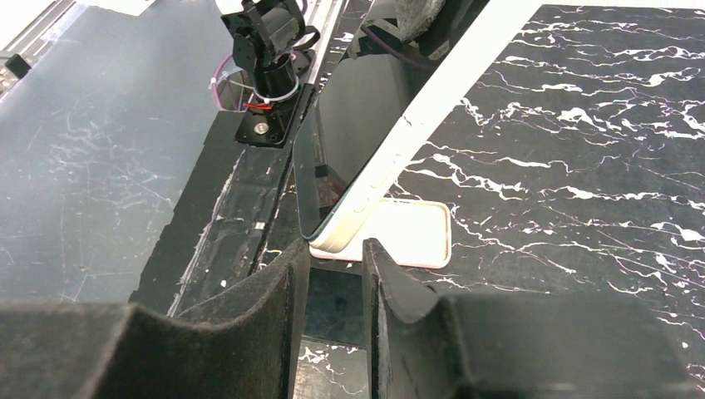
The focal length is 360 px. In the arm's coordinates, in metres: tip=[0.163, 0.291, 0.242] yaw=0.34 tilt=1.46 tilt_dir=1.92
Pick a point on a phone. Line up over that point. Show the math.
Phone: pixel (358, 141)
Going straight down, the gripper lands at: (334, 245)
Offset right in the picture ≈ 0.013 m
Offset up in the picture ≈ 0.018 m
Picture right, in the arm's axes = (cos(yaw), sin(yaw)) = (cos(0.34), sin(0.34)) = (0.943, 0.333)
Picture up, in the arm's axes = (-sin(yaw), cos(yaw)) = (-0.333, 0.943)
Move = offset right × picture right + offset up × picture up = 0.013 × (0.943, 0.333) + 0.018 × (-0.333, 0.943) = (0.006, 0.021) m
New position = tip + move = (0.163, 0.291) + (0.006, 0.021) = (0.169, 0.312) m
Length of the move = √(0.006² + 0.021²) = 0.022 m
Lined up before the move (within 0.02 m)? 0.022 ≥ 0.02, so no
